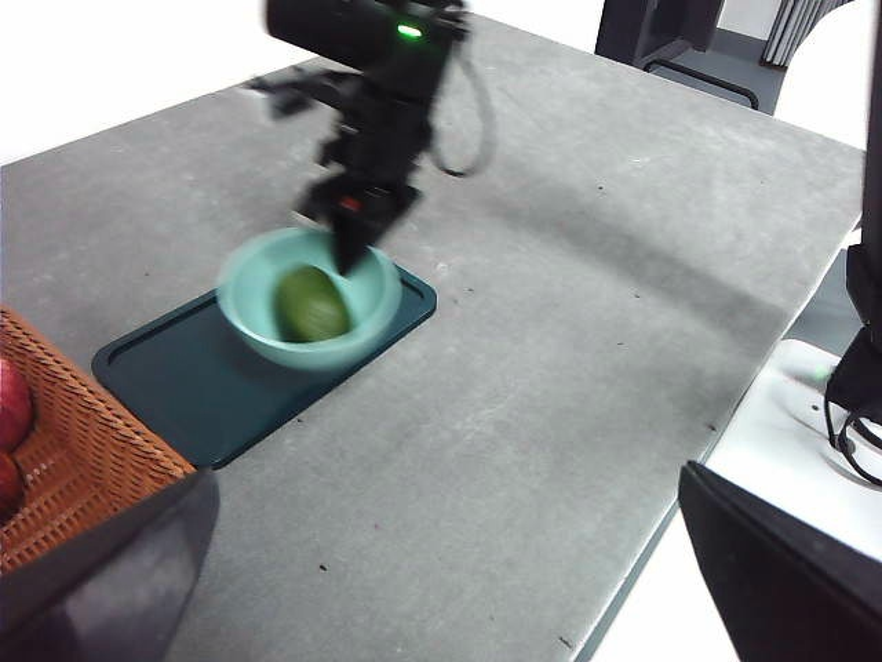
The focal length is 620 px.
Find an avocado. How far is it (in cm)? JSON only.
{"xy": [313, 305], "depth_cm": 51.9}
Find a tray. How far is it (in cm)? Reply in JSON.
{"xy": [208, 388], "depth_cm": 50.9}
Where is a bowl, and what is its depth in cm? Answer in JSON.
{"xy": [361, 322], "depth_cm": 53.4}
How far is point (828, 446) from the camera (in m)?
0.505
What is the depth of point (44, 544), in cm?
40.4
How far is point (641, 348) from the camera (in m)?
0.575
